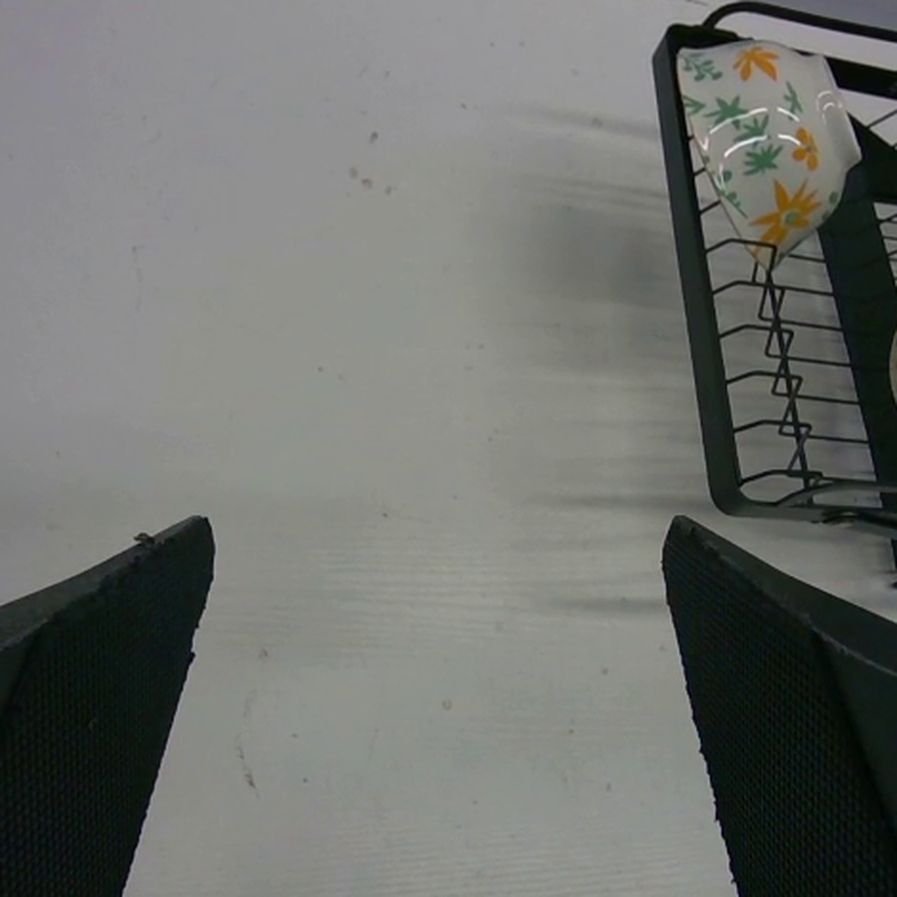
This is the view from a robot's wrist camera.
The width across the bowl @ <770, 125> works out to 2.8 inches.
